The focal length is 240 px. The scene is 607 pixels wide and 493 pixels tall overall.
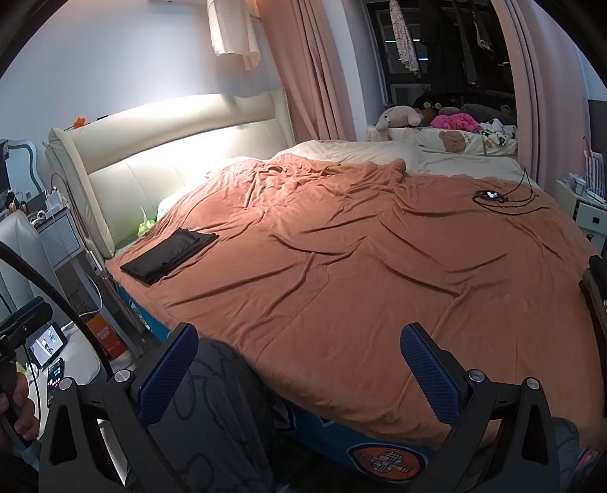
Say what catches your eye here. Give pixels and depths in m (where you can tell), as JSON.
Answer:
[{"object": "trouser leg", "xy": [216, 414]}, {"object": "orange-brown blanket", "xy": [380, 265], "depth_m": 0.385}, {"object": "folded black garment", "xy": [170, 256], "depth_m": 0.535}, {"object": "white nightstand", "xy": [586, 211]}]

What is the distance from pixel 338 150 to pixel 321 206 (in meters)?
0.610

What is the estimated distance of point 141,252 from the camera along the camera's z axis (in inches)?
24.44

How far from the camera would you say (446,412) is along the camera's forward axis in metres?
0.060

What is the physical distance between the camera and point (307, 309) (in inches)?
12.95

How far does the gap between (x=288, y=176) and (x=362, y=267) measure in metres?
0.649

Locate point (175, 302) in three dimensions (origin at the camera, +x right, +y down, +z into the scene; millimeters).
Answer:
(-224, 96, 381)

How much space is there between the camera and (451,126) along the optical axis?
48.63 inches

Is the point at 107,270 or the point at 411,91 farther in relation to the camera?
the point at 411,91

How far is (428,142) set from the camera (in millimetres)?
1379

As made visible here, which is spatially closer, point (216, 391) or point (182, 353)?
point (182, 353)

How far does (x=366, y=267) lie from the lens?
39.0 centimetres

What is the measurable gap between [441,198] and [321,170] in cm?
49.1

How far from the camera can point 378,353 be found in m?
0.250

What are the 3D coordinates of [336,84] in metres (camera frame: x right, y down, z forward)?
(0.209, -1.016, 1.278)

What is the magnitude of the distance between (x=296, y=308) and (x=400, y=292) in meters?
0.149

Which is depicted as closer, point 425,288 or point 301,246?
point 425,288

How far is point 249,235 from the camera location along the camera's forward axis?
1.855 feet
